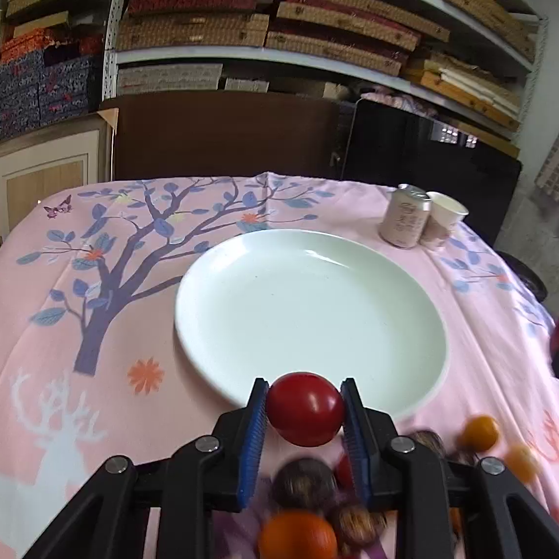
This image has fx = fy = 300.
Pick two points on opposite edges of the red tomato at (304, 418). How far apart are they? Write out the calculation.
True size ≈ 2.8 cm
Edges: (304, 372), (304, 446)
Apparent size = 446 - 372 = 74 px
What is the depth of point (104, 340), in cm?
23.5
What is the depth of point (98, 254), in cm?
31.5
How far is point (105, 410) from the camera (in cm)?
19.1
